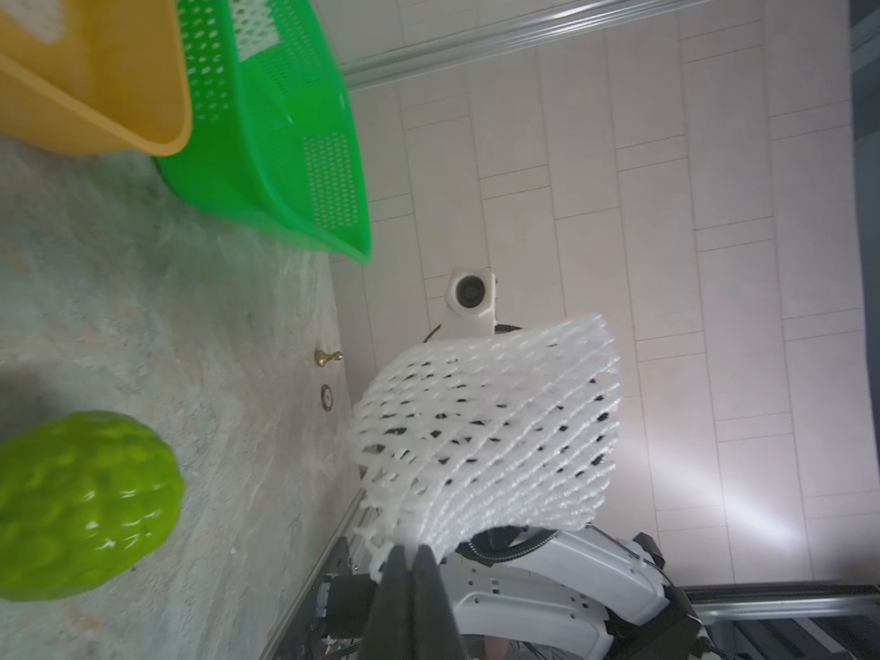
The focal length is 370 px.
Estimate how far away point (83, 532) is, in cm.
14.1
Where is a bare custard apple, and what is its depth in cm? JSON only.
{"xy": [64, 506], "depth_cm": 14.0}
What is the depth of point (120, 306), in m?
0.24
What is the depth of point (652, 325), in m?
0.66
